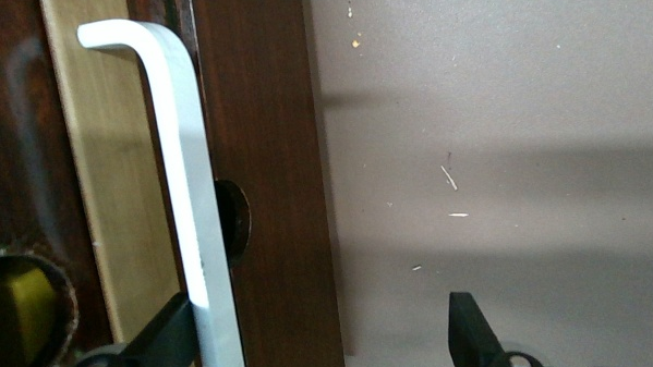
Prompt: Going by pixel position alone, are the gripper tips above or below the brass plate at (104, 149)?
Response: below

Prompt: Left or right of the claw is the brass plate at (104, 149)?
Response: left

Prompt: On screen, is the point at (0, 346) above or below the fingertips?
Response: below

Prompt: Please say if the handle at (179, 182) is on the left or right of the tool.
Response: left

